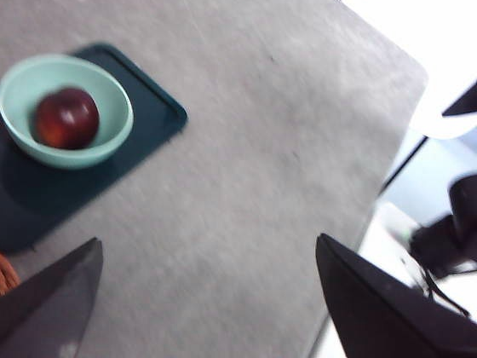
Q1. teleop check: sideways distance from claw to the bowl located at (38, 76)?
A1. Around 179 mm to the left.

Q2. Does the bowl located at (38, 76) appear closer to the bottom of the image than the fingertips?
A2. No.

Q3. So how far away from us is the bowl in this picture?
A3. Looks like 403 mm.

